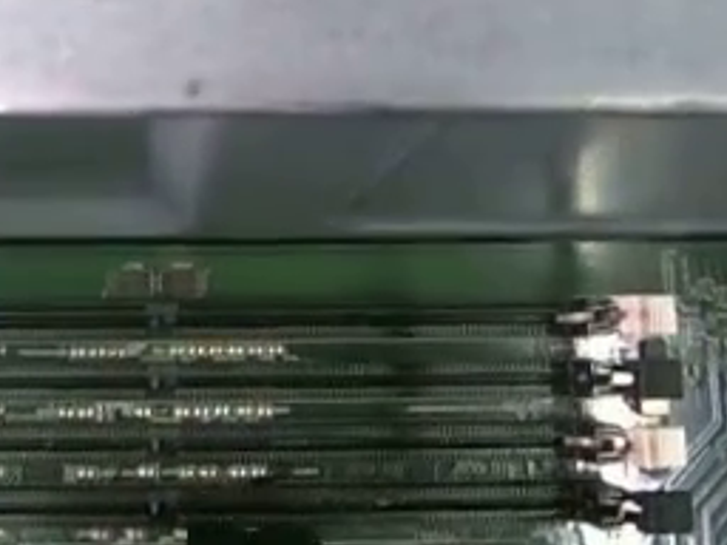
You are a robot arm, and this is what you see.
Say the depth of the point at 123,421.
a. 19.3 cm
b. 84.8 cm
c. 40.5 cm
a.
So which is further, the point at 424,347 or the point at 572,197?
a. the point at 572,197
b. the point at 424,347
b.
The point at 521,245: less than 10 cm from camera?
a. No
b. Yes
a.
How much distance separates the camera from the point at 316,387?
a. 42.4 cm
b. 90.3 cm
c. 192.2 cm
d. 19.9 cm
d.
